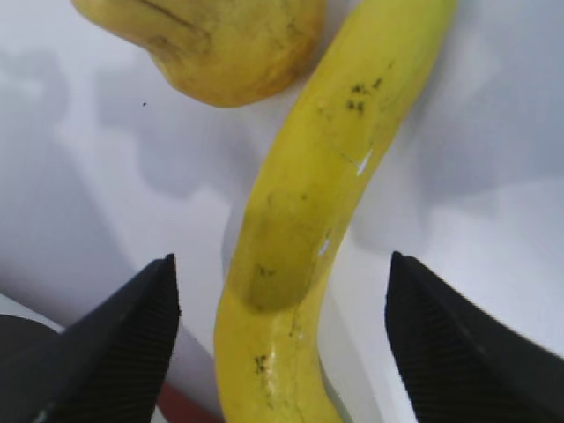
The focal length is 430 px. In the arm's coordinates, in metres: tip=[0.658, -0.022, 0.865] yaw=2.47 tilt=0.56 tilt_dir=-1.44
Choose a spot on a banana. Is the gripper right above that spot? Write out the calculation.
Banana: pixel (326, 202)
Spot straight below the gripper: (301, 273)
Gap right in the picture ≈ 0.008 m
Gap up in the picture ≈ 0.023 m
Picture right, in the arm's axes = (cos(yaw), sin(yaw)) = (cos(2.47), sin(2.47)) = (-0.783, 0.622)
Picture up, in the arm's axes = (-sin(yaw), cos(yaw)) = (-0.622, -0.783)
Move = gap right × picture right + gap up × picture up = 0.008 × (-0.783, 0.622) + 0.023 × (-0.622, -0.783) = (-0.021, -0.013) m
Goal = tip + move = (0.658, -0.022) + (-0.021, -0.013) = (0.637, -0.035) m
Length of the move = √((-0.021)² + (-0.013)²) = 0.025 m
Lined up (within 0.02 m)? 0.025 ≥ 0.02, so no
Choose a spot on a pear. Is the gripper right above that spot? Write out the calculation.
Pear: pixel (212, 43)
Spot straight below the gripper: (301, 273)
Gap right in the picture ≈ -0.023 m
Gap up in the picture ≈ 0.071 m
Picture right, in the arm's axes = (cos(yaw), sin(yaw)) = (cos(2.47), sin(2.47)) = (-0.783, 0.622)
Picture up, in the arm's axes = (-sin(yaw), cos(yaw)) = (-0.622, -0.783)
Move = gap right × picture right + gap up × picture up = -0.023 × (-0.783, 0.622) + 0.071 × (-0.622, -0.783) = (-0.026, -0.070) m
Goal = tip + move = (0.658, -0.022) + (-0.026, -0.070) = (0.632, -0.092) m
Length of the move = √((-0.026)² + (-0.070)²) = 0.075 m
Lined up (within 0.02 m)? 0.075 ≥ 0.02, so no
